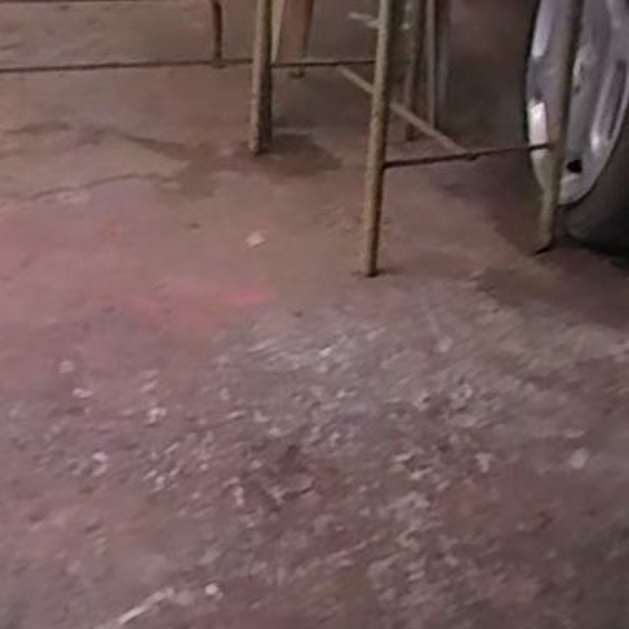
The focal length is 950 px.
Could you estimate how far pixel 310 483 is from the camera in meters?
1.130

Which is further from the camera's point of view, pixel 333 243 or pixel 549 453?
pixel 333 243

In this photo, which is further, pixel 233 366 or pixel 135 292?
pixel 135 292

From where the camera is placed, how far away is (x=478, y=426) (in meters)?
1.254

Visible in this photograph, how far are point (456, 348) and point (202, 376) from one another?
1.192 ft

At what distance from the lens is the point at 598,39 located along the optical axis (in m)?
1.458

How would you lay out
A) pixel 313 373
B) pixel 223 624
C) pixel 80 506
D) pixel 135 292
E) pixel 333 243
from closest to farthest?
pixel 223 624 → pixel 80 506 → pixel 313 373 → pixel 135 292 → pixel 333 243

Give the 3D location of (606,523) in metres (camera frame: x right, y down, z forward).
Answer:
(0.331, 0.236, 1.092)

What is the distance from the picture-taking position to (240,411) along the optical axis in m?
1.224

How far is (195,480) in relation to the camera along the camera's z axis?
111.0 cm

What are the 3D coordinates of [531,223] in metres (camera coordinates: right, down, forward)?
(0.409, -0.171, 1.781)

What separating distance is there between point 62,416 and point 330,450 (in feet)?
1.115

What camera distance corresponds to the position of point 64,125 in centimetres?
210.5

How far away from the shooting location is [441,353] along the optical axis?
136.5cm

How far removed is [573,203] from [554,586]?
0.783 meters

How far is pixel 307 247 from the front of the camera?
1.667m

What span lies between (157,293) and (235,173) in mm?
480

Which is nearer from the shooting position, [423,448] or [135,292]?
[423,448]

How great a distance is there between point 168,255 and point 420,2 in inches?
29.78

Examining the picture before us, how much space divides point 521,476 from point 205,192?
2.948ft

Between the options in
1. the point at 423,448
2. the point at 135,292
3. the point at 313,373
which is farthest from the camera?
the point at 135,292

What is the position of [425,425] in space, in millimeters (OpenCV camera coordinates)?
(141, 140, 1224)

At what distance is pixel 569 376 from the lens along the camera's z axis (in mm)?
1342
